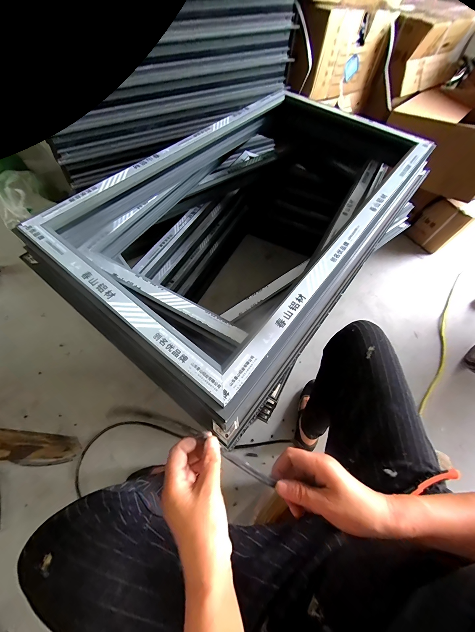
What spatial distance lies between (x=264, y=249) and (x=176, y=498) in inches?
45.02

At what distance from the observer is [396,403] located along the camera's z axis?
0.423 m

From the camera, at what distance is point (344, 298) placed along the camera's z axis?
1.113m

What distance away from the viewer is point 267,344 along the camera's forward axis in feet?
1.096

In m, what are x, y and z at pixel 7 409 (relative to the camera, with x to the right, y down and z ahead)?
(-0.809, 0.330, 0.855)

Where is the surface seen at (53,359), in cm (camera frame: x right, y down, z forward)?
(-70.7, 16.9, 93.4)

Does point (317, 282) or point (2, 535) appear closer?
point (317, 282)

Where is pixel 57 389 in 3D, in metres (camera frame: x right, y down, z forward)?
(-0.659, 0.269, 0.890)

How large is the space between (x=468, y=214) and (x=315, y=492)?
59.58 inches

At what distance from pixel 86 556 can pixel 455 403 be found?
1.171 m

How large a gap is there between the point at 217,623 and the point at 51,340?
1.068m

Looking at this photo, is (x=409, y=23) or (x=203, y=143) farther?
(x=409, y=23)

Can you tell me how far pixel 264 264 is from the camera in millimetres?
1240

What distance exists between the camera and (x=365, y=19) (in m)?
0.899

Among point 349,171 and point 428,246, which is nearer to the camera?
point 349,171

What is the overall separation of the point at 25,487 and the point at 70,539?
626 millimetres

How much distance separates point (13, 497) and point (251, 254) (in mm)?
1246

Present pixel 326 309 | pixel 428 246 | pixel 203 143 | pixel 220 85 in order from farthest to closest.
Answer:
1. pixel 428 246
2. pixel 220 85
3. pixel 203 143
4. pixel 326 309

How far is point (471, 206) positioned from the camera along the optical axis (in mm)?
1136

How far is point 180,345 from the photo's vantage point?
0.328m

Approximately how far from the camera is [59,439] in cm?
71.0

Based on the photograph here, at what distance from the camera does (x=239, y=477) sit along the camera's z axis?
30.63 inches

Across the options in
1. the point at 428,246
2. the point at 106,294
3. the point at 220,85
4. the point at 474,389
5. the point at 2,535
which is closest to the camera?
the point at 106,294
